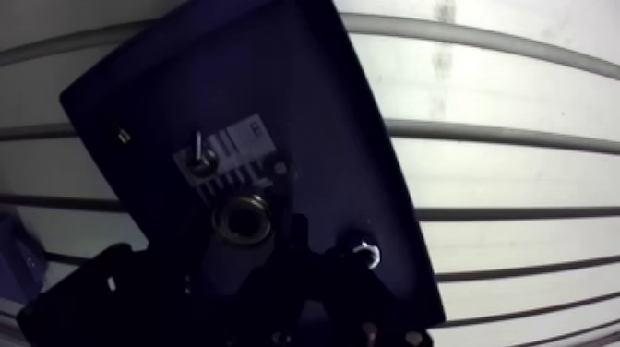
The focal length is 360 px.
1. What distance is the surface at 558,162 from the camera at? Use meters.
around 0.175 meters
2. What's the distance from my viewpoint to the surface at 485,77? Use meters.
around 0.155 meters
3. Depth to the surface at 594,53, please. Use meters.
around 0.143 meters
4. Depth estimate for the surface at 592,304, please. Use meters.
around 0.241 meters
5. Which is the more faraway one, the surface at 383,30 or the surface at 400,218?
the surface at 400,218
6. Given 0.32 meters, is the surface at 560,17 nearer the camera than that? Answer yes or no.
yes
